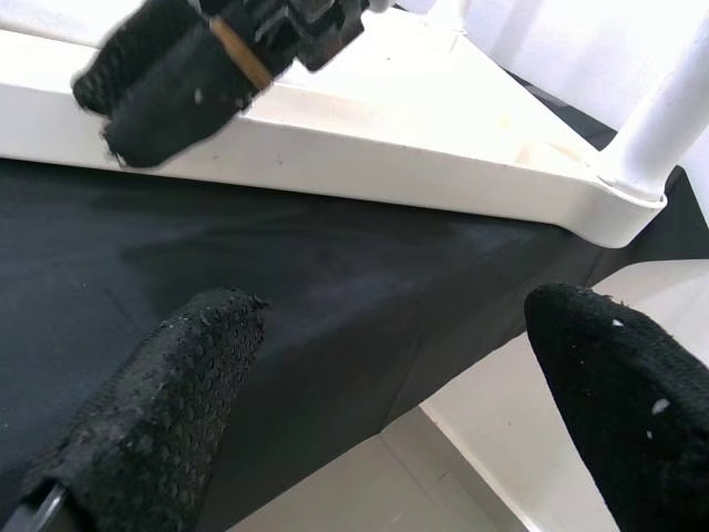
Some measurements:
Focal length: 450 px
please estimate depth for the surface at (x=26, y=310)
=> Maybe 15.9 cm.
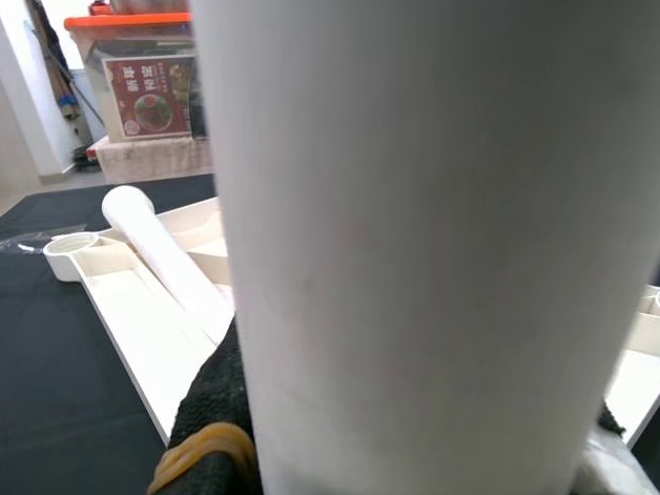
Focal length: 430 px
please estimate depth for the surface at (x=103, y=156)
=> Maybe 99.8 cm.
